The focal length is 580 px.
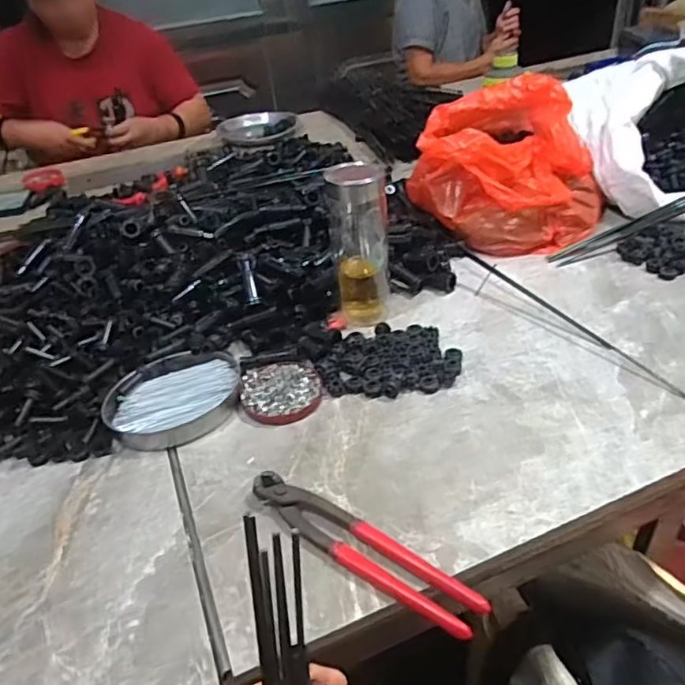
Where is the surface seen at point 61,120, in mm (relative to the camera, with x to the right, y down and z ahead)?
(-671, -530, 1387)

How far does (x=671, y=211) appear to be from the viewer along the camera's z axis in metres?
0.769

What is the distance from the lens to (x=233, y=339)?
66.0cm

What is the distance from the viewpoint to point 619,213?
2.729ft

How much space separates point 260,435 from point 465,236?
0.399 meters

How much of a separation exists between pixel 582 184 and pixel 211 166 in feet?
1.879

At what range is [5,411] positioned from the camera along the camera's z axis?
22.36 inches

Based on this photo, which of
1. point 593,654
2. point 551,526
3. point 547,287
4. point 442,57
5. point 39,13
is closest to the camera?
point 551,526

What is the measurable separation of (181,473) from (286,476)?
0.315 feet

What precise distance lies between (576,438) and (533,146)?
18.43 inches

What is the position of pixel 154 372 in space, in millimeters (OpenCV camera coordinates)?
(-196, 31, 606)

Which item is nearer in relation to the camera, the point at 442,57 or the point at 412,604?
the point at 412,604

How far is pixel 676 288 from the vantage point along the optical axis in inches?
26.60

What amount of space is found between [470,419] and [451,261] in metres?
0.289

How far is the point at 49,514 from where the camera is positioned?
498mm

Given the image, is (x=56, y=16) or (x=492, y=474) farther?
(x=56, y=16)

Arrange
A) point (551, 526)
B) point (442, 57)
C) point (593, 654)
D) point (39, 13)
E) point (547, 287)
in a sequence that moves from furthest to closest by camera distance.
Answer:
point (442, 57) → point (39, 13) → point (547, 287) → point (593, 654) → point (551, 526)

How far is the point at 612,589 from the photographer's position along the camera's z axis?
0.590 metres

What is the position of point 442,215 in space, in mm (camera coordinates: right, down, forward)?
(134, -171, 779)

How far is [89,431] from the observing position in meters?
0.557

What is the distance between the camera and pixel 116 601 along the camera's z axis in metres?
0.426

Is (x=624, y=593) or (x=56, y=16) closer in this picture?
(x=624, y=593)

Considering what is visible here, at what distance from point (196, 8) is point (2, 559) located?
193.8 centimetres
